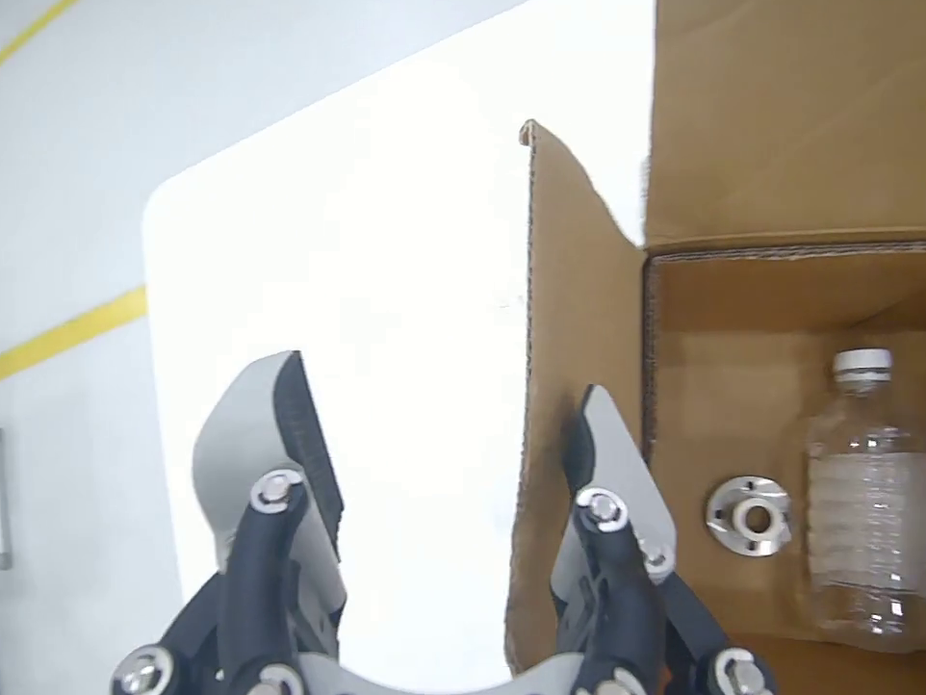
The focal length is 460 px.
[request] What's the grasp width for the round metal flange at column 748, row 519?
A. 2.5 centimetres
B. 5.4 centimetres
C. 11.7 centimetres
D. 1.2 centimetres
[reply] B
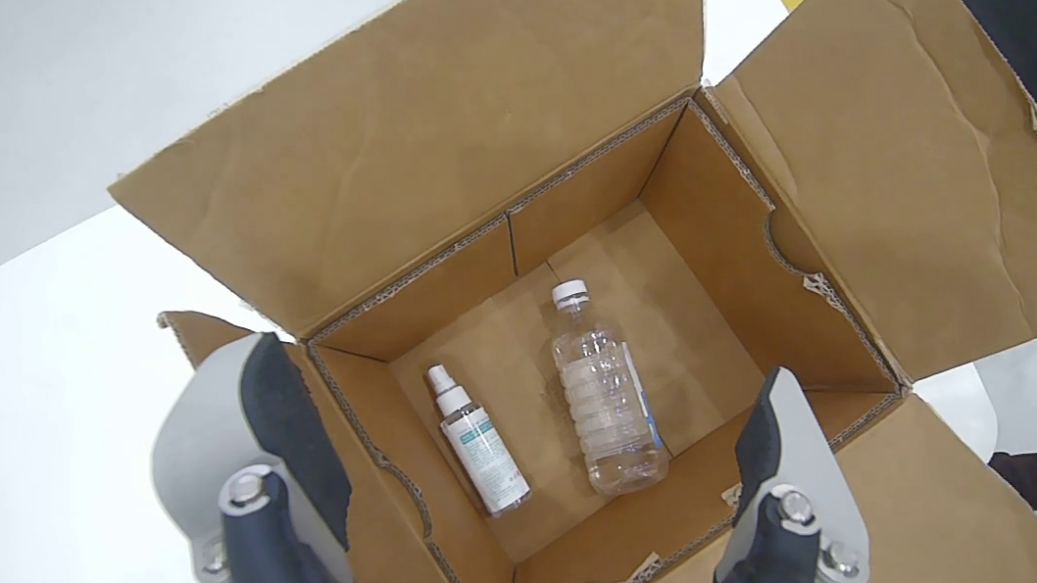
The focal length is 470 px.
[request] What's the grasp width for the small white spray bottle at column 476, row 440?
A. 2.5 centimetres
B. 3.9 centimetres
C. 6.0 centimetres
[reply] B
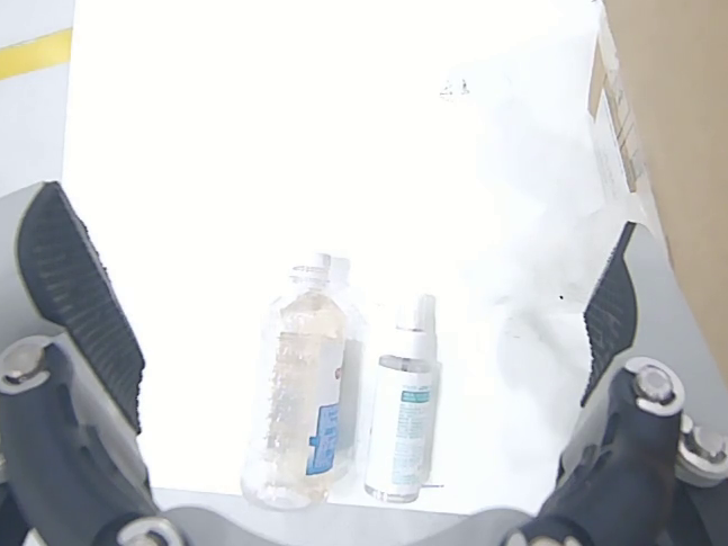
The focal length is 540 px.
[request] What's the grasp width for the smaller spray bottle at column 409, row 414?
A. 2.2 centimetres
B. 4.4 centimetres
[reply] B
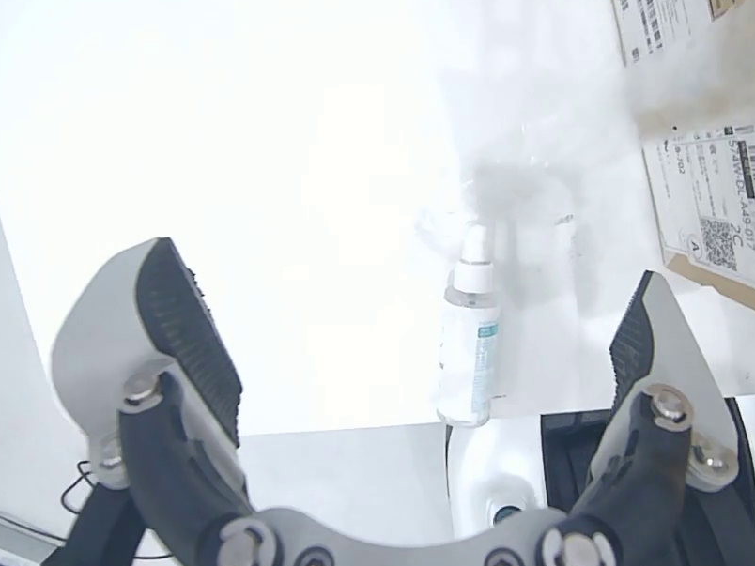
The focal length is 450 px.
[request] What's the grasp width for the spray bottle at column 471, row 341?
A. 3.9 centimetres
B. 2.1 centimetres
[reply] A
